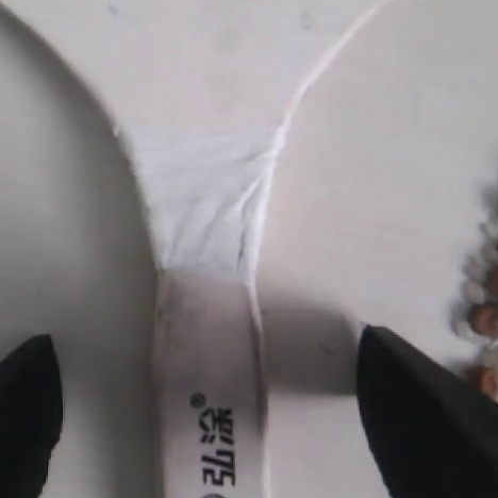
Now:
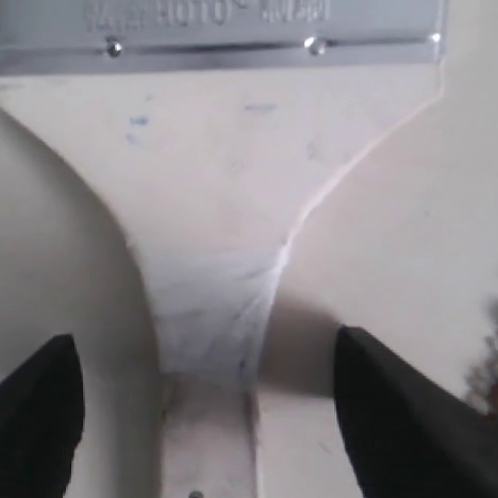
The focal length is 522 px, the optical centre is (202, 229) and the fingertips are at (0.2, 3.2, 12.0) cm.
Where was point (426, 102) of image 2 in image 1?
out of view
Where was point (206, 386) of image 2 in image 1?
[205, 282]
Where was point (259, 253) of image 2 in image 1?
[254, 135]
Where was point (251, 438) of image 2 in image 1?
[253, 332]
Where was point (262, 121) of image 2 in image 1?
out of view
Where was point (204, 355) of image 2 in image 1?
[201, 246]
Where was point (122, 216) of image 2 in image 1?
[106, 97]
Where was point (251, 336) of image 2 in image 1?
[250, 224]
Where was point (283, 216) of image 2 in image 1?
[278, 95]
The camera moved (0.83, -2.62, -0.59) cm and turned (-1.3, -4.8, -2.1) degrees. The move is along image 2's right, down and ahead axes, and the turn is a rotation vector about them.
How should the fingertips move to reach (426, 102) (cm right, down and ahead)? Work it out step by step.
In image 1: out of view, so can't triangulate
Estimated depth ≈ 10.6 cm
Right of the camera = (x − centre x) × depth ÷ focal length = (426 − 202) × 10.6 ÷ 522 = 4.5 cm
Down from the camera = (y − centre y) × depth ÷ focal length = (102 − 229) × 10.6 ÷ 522 = -2.6 cm
From the fingertips = (right, down, depth) − fingertips = (4.5, -2.6, 10.6) − (0.2, 3.2, 12.0) = (4.3, -5.8, -1.4) cm
Would closing now pinch that exact spot? no
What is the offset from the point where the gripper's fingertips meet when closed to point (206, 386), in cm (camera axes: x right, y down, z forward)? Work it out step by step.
In image 1: (205, 282)
Lens distortion: small
Without the rotation = (205, 282) rotated by (1.3, 4.8, 2.1) degrees = (247, 271)
Disparity in y = 271 − 386 = -115 px
Pixels from centre = 271 − 229 = 42 px
Depth = (focal length × move down − pixels from centre × move ahead) ÷ disparity = (522 × (-2.62) − 42 × (-0.59)) ÷ (-115) = (-1367.64 − (-24.78)) ÷ (-115) = -1342.86 ÷ (-115) = 11.7 cm
Right of the camera = (x − centre x) × depth ÷ focal length = (206 − 202) × 11.7 ÷ 522 = 0.1 cm
Down from the camera = (y − centre y) × depth ÷ focal length = (386 − 229) × 11.7 ÷ 522 = 3.5 cm
From the fingertips = (right, down, depth) − fingertips = (0.1, 3.5, 11.7) − (0.2, 3.2, 12.0) = (-0.1, 0.3, -0.3) cm
Would closing now pinch that exact spot? yes
